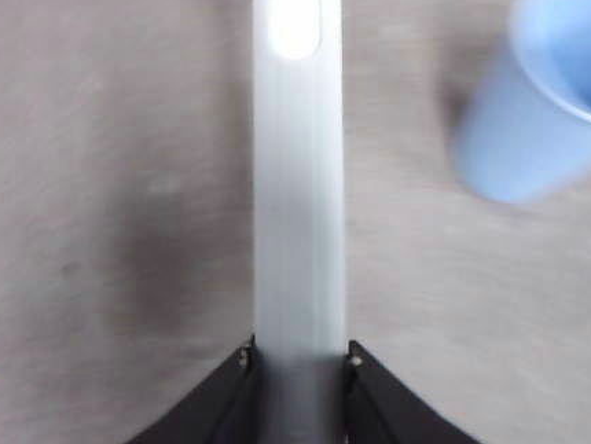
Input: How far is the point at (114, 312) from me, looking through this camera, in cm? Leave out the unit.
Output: 30.6
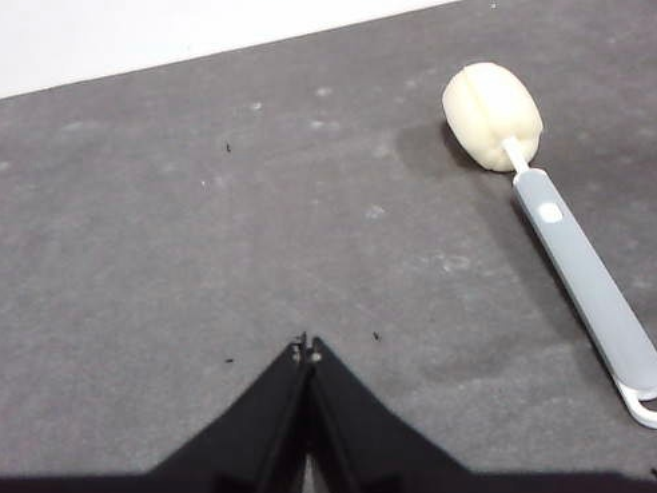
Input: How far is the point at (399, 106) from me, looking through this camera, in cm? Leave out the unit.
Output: 50.3
